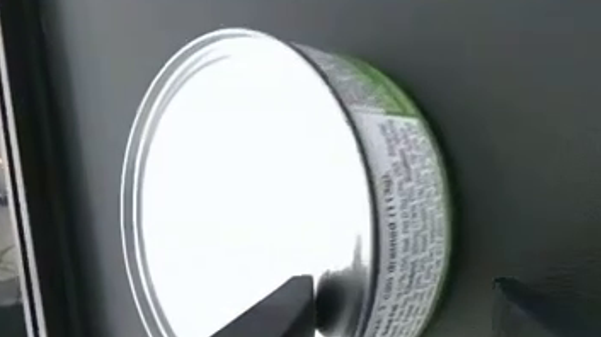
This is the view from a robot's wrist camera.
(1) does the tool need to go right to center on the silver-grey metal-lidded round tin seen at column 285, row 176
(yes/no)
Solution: no
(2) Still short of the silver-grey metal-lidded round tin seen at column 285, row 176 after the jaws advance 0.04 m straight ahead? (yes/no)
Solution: no
